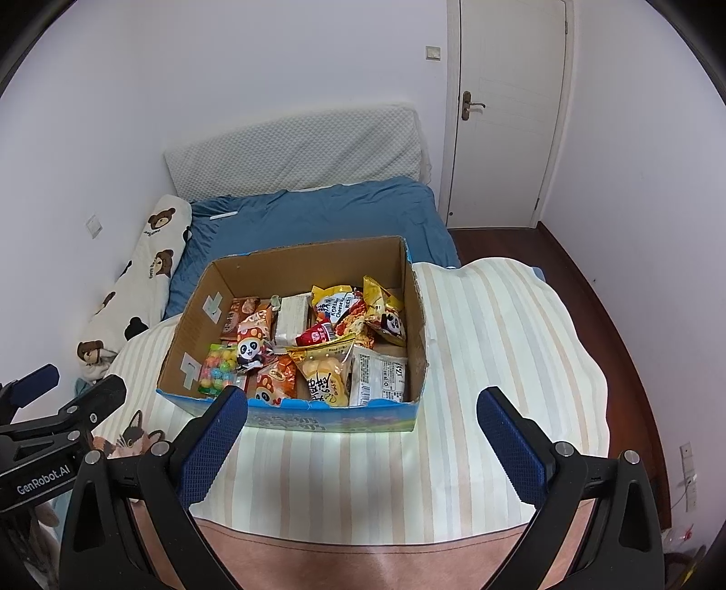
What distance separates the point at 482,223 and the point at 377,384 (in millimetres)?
2035

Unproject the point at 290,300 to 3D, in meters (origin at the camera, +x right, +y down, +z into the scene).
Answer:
(-0.121, -0.012, 0.471)

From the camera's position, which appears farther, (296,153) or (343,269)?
(296,153)

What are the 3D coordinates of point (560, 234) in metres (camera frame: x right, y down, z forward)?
(1.562, -0.572, 1.736)

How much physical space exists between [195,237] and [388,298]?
1.346 meters

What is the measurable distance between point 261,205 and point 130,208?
0.787m

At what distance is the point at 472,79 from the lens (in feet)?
3.654

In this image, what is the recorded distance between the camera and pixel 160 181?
4.235ft

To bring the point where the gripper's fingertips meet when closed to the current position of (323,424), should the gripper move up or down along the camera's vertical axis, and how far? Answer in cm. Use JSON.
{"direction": "down", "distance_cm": 10.3}

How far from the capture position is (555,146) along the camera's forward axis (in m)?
1.402

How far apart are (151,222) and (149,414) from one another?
51.49 inches

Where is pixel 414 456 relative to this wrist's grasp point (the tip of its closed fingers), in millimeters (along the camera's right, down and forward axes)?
(65, 150, 182)

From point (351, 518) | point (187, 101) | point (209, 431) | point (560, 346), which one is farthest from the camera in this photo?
point (187, 101)

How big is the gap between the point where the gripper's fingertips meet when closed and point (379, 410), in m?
0.152

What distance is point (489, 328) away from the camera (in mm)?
401

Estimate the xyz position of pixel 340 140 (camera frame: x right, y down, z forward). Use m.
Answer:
(-0.115, -0.931, 1.369)

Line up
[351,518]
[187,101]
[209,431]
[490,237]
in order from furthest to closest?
[490,237], [187,101], [351,518], [209,431]

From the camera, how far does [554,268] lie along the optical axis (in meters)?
1.703

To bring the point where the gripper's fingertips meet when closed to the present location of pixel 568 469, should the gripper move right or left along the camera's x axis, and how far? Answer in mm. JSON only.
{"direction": "right", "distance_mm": 58}

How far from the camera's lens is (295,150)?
139.2 cm

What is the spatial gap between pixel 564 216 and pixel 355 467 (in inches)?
87.10

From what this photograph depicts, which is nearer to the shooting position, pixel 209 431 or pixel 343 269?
pixel 209 431

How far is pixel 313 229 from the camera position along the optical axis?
128.8 cm

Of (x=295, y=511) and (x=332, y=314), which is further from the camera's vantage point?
(x=332, y=314)

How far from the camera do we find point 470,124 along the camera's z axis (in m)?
1.361

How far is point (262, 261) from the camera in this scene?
455mm

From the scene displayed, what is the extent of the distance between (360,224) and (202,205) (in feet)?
3.450
